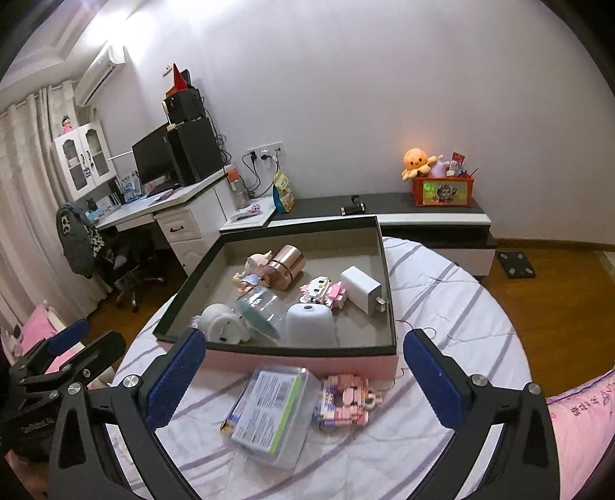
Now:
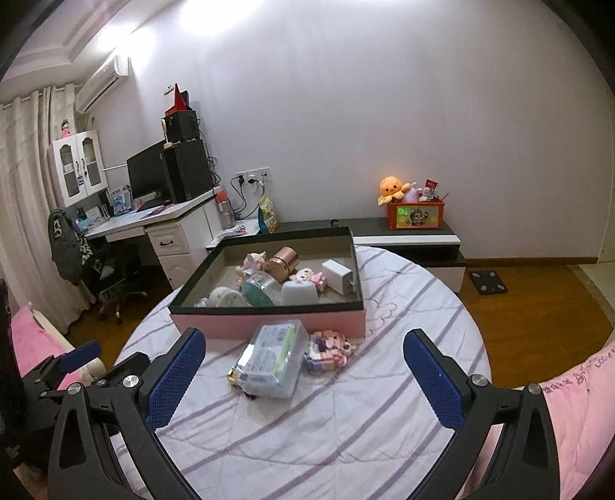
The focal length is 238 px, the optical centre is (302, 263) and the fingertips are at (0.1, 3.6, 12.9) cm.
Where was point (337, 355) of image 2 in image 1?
[356, 414]
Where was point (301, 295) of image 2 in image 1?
[311, 329]
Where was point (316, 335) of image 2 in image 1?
[330, 382]
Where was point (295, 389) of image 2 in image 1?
[301, 450]
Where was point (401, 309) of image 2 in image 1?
[442, 338]
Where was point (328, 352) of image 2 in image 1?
[345, 409]
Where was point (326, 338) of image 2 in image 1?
[343, 388]
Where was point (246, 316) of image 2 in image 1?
[240, 354]
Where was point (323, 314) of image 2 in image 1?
[340, 359]
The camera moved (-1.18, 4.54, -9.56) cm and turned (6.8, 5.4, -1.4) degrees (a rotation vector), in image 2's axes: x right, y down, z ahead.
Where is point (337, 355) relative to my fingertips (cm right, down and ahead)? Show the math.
In image 1: (356, 414)
Lens distortion: too large to triangulate
Depth ≈ 25.2 cm
Right of the camera ≈ 3.9 cm
Down from the camera ≈ 10.4 cm
From the fingertips = (right, down, depth) − fingertips = (3.9, 10.4, 25.2) − (0.1, 3.6, 12.9) = (3.8, 6.8, 12.3) cm
Would closing now pinch that exact spot? no
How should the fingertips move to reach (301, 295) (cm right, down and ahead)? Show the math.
In image 1: (311, 329)
Lens distortion: small
With the camera's turn undone = (311, 329) rotated by (-6.8, -5.4, 1.4) degrees = (286, 361)
Disparity in y = 361 − 295 = 66 px
Pixels from centre = 361 − 263 = 98 px
Depth = (focal length × move down − pixels from centre × move ahead) / disparity = (238 × 4.54 − 98 × (-9.56)) / 66 = (1080.52 − (-936.88)) / 66 = 2017.4 / 66 = 30.6 cm
Right of the camera = (x − centre x) × depth / focal length = (301 − 302) × 30.6 / 238 = -0.1 cm
Down from the camera = (y − centre y) × depth / focal length = (295 − 263) × 30.6 / 238 = 4.1 cm
From the fingertips = (right, down, depth) − fingertips = (-0.1, 4.1, 30.6) − (0.1, 3.6, 12.9) = (-0.2, 0.5, 17.7) cm
Would closing now pinch that exact spot? no
